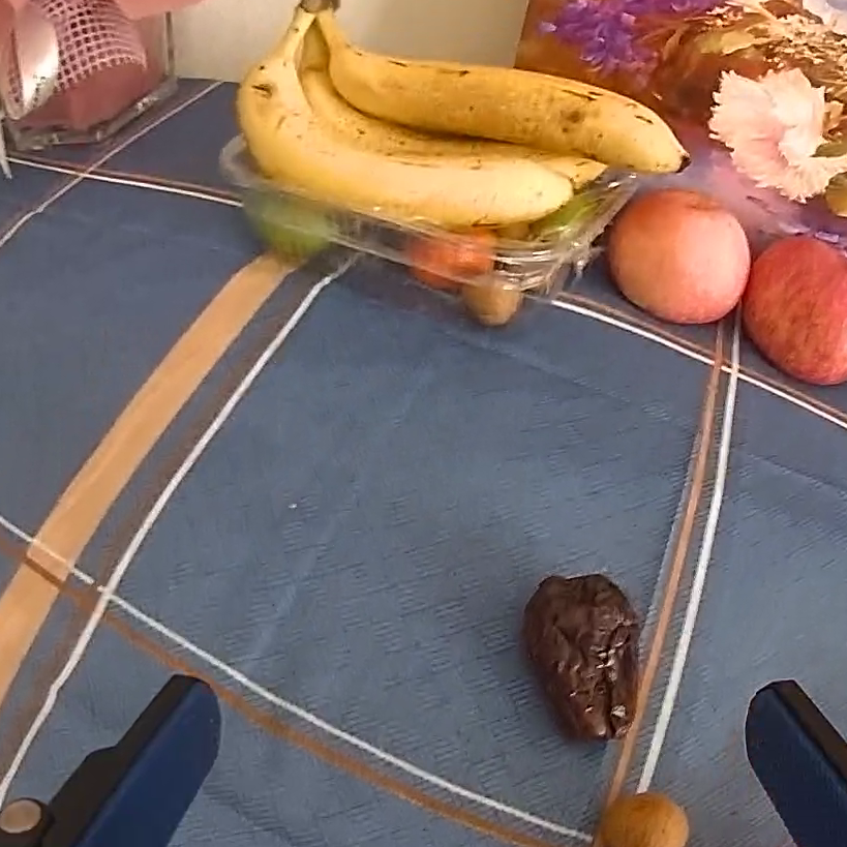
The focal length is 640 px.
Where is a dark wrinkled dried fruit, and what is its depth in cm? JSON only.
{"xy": [578, 624], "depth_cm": 19.0}
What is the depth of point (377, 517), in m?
0.23
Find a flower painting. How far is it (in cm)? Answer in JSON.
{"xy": [808, 2], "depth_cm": 21.4}
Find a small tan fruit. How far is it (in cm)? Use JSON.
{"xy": [647, 828], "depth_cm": 16.5}
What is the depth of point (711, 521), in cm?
24.3
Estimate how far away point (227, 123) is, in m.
0.38
